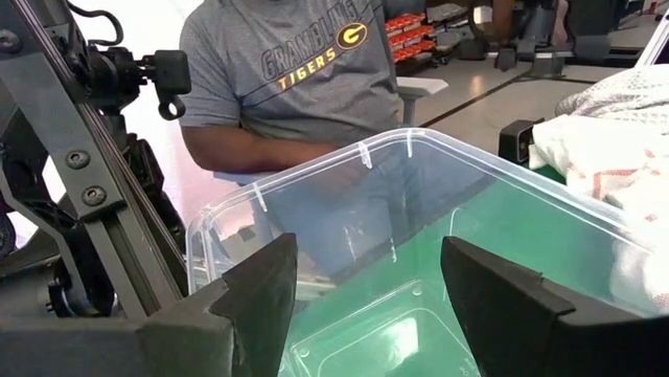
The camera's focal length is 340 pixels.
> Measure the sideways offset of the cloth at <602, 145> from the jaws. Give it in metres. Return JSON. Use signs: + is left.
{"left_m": -0.256}
